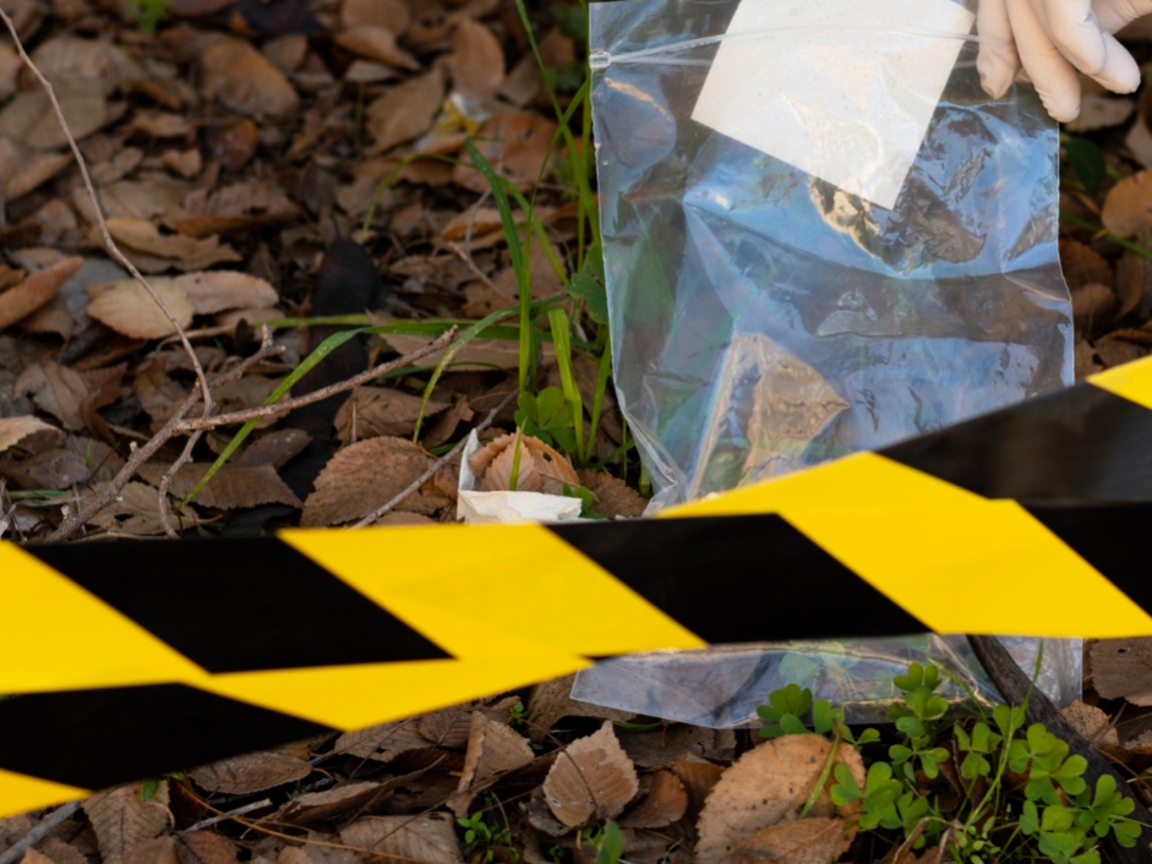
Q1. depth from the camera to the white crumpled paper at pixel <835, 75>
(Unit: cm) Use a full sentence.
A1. The white crumpled paper at pixel <835, 75> sits about 67.9 centimeters away.

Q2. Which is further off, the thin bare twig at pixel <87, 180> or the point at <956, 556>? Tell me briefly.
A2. That would be the thin bare twig at pixel <87, 180>.

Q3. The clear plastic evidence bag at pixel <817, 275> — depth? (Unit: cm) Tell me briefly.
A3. Close to 67.4 centimeters.

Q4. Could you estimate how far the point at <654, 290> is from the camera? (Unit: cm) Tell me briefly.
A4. Looks like 68.1 centimeters.

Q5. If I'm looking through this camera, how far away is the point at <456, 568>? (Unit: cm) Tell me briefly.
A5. The camera is 50.1 centimeters from the point at <456, 568>.

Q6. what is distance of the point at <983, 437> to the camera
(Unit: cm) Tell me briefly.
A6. 52.1 centimeters.

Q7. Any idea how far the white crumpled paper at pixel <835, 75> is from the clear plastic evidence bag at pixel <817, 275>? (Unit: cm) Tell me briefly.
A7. Roughly 8.0 centimeters in a straight line.

